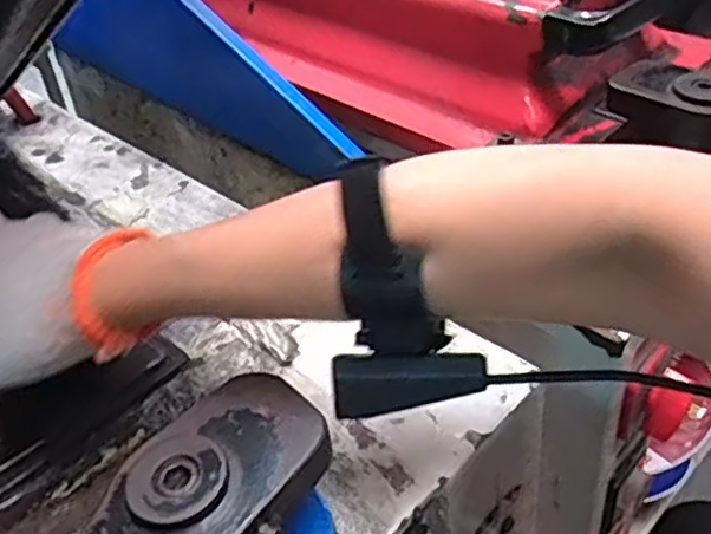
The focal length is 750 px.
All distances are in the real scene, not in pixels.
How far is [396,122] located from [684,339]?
13.73 inches

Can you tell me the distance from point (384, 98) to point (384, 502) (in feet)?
1.13

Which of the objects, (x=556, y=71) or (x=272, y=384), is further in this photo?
(x=556, y=71)

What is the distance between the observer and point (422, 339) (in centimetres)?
32.8

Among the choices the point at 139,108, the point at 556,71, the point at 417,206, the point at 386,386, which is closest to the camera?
the point at 417,206

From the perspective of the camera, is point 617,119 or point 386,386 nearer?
point 386,386

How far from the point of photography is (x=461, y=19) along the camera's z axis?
54.9cm

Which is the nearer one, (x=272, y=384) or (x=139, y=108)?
(x=272, y=384)

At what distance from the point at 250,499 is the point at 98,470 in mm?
138

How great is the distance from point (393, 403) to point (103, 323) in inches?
5.35

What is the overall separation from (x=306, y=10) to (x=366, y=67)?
105mm

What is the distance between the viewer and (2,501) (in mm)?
405

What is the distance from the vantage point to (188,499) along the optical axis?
311mm

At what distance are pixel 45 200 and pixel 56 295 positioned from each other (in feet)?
1.05

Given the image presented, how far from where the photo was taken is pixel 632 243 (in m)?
0.28

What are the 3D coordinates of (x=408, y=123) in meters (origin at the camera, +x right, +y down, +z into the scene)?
(0.042, -0.114, 0.584)

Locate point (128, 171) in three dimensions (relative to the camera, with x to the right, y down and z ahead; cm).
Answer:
(-19.7, -8.3, 65.2)

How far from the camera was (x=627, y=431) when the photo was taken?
522mm

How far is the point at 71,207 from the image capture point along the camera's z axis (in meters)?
0.62

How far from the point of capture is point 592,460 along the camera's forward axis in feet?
1.82

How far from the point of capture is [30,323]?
1.151ft

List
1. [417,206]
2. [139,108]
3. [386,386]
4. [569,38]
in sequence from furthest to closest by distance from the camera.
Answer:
[139,108], [569,38], [386,386], [417,206]

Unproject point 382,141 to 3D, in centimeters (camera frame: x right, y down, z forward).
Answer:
(2.2, -10.3, 60.6)
